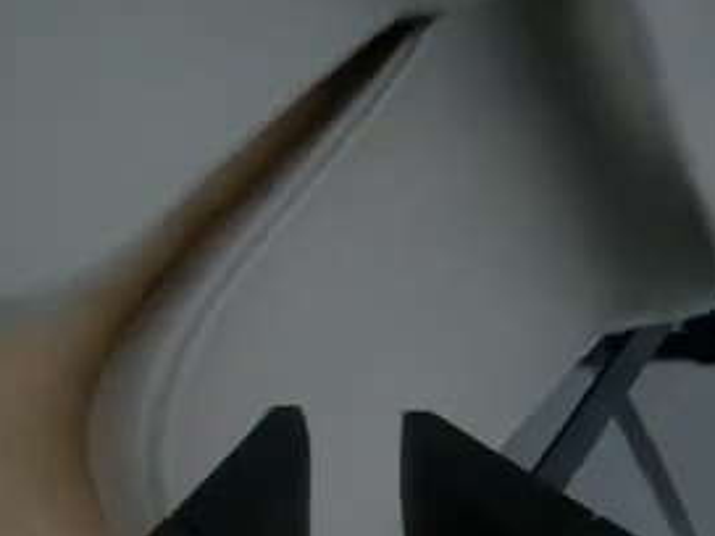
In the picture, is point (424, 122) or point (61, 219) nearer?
point (61, 219)

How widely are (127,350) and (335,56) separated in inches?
2.92

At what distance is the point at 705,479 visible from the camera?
211.6cm

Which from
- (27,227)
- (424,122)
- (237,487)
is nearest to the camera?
(237,487)

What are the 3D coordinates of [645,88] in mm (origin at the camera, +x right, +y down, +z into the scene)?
(65, -41, 202)

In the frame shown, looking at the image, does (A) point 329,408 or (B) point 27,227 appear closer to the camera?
(B) point 27,227

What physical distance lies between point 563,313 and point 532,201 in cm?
3.2

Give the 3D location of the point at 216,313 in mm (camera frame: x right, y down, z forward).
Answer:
(-27, 9, 158)

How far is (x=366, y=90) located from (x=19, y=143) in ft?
0.27

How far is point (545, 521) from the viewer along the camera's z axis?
7.4 cm

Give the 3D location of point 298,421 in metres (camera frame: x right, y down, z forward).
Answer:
(-0.007, 0.018, 0.100)

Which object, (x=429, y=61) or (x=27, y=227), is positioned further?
(x=429, y=61)

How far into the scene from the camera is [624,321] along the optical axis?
237 mm

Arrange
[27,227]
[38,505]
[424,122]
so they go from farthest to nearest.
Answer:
[424,122] > [38,505] > [27,227]

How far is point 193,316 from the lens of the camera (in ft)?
0.51

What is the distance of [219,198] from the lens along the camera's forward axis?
6.95 inches

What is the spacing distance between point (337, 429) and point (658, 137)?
10.4cm

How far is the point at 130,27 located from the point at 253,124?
0.03 meters

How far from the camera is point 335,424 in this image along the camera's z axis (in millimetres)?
176

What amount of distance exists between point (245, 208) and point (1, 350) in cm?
5.5

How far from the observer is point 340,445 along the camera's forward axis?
0.18m

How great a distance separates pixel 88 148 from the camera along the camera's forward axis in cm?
13.7

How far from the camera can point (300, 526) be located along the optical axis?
0.08 meters
